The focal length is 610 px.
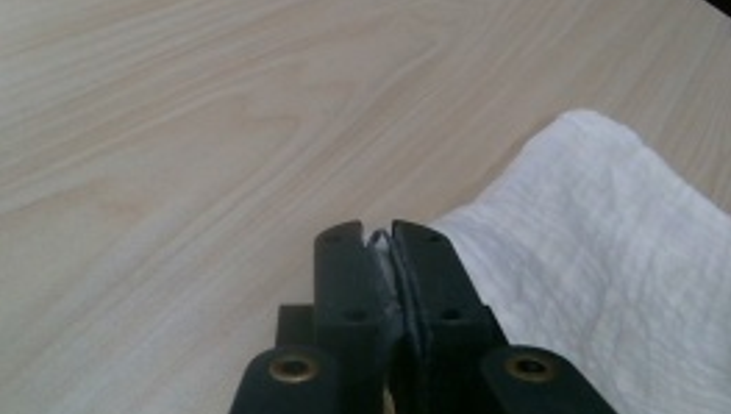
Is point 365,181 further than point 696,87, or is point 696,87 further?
point 696,87

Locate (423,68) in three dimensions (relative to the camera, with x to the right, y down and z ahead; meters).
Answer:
(0.028, -0.069, 0.308)

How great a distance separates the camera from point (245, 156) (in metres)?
0.225

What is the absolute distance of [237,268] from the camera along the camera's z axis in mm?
194

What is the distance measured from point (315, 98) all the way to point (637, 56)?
0.844 feet

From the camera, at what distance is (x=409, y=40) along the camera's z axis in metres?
0.319

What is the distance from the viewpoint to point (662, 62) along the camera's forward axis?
1.389ft

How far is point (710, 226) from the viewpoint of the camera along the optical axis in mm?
300

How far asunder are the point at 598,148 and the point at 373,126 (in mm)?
121

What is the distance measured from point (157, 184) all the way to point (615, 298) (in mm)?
183

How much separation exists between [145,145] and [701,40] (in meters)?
0.435

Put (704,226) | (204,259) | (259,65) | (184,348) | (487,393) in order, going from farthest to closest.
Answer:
(704,226), (259,65), (204,259), (184,348), (487,393)

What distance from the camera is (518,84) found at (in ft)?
1.090

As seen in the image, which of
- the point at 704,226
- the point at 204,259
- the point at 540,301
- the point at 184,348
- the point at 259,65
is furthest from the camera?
the point at 704,226

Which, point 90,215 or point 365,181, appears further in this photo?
point 365,181

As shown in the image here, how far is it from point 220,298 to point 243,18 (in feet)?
0.487

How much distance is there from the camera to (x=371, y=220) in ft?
0.755

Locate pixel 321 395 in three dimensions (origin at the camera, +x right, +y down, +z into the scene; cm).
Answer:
(-0.5, 2.1, 6.5)

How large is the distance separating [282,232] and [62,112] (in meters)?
0.088

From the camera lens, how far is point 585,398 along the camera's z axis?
66 millimetres

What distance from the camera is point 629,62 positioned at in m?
0.404

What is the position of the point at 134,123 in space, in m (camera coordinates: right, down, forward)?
(-0.084, -0.030, 0.215)
